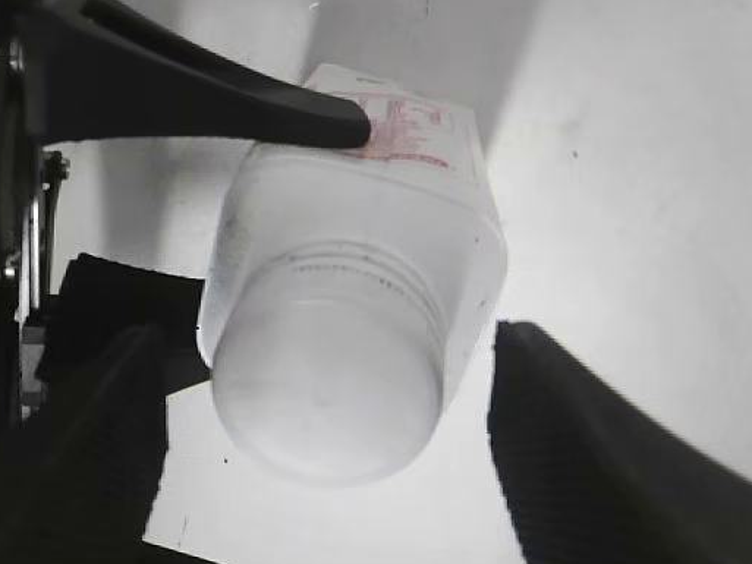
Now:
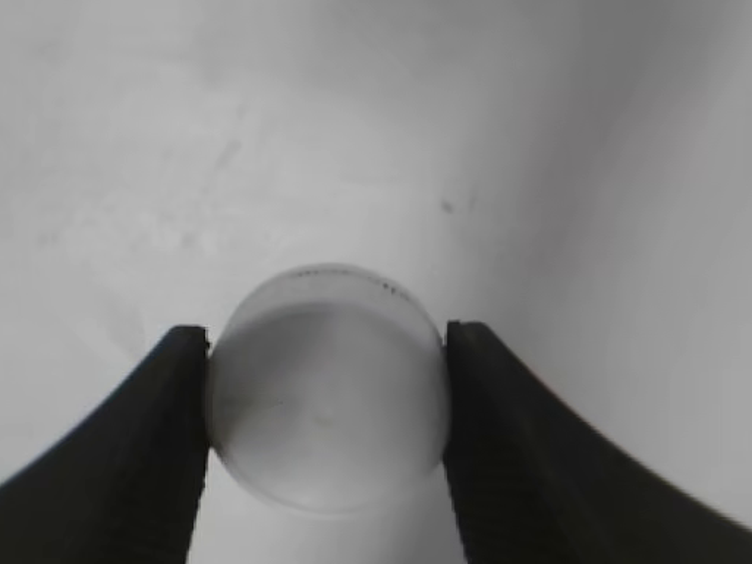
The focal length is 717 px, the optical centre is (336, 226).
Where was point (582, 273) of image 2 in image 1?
out of view
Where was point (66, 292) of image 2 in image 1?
[677, 265]
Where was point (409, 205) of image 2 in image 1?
out of view
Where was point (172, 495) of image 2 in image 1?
on the gripper
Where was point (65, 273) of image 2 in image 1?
[683, 245]
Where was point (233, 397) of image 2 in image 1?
moved
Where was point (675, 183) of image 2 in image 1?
out of view
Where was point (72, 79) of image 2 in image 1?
out of view
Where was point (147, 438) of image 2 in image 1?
on the gripper
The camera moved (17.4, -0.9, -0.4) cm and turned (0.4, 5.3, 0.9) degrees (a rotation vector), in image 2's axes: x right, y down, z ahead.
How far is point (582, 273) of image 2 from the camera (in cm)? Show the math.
In image 1: out of view, so can't triangulate
Depth by eye: about 22.0 cm
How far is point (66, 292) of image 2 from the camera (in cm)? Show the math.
In image 1: (677, 265)
Lens distortion: small
Without the rotation = (677, 265) rotated by (-0.4, -5.3, -0.9) degrees = (600, 264)
Shift in x = 600 - 66 = 534 px
Pixels from centre = 600 - 336 = 264 px
Depth = (focal length * move right - pixels from centre * move ahead) / shift = (717 * 17.4 - 264 * (-0.4)) / 534 = (12475.8 - (-105.6)) / 534 = 12581.4 / 534 = 23.6 cm
